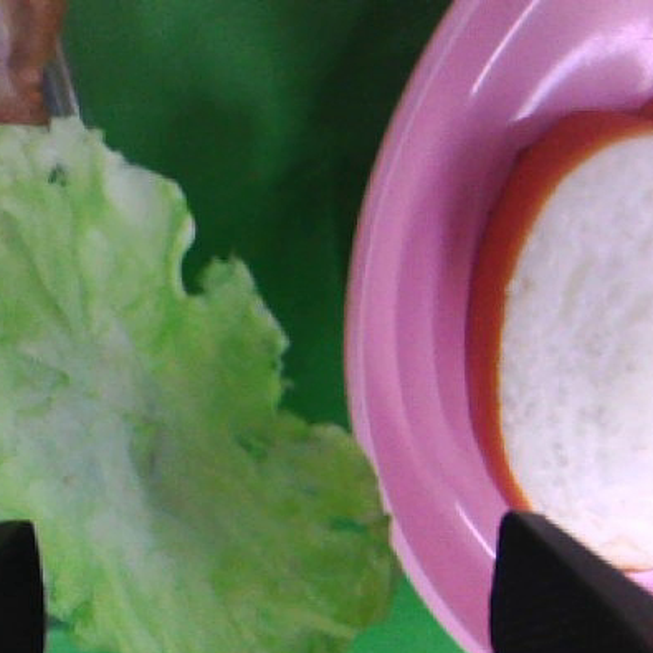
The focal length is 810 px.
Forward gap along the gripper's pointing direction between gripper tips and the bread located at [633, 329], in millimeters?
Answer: 45
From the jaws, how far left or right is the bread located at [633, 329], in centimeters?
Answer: right by 7.1
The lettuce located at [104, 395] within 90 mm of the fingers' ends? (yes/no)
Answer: Yes.
